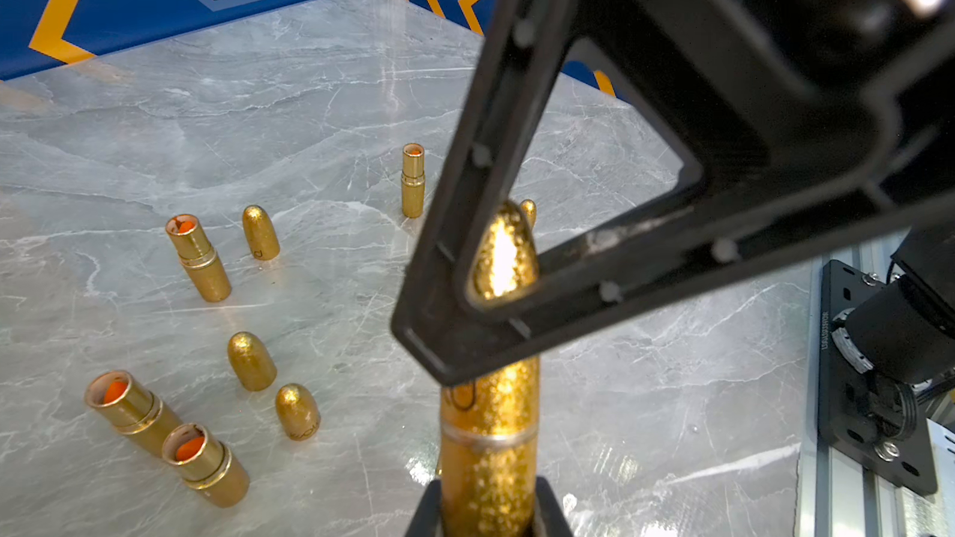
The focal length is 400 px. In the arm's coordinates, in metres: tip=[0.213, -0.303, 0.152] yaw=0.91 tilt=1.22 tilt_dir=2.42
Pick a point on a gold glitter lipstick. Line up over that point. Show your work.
Gold glitter lipstick: at (490, 479)
Where the gripper would land: (490, 497)
Offset right in the image ≈ -0.005 m
Offset up in the image ≈ -0.004 m
Image right, in the arm's axes = (cos(yaw), sin(yaw)) = (cos(0.91), sin(0.91)) = (0.614, 0.790)
Image up, in the arm's axes = (-sin(yaw), cos(yaw)) = (-0.790, 0.614)
Move = offset right × image right + offset up × image up = -0.005 × (0.614, 0.790) + (-0.004) × (-0.790, 0.614) = (0.000, -0.006) m
Goal = tip + move = (0.213, -0.303) + (0.000, -0.006) = (0.213, -0.309) m
Length of the move = √(0.000² + (-0.006)²) = 0.006 m
Already lined up (within 0.02 m)? 0.006 < 0.02, so yes
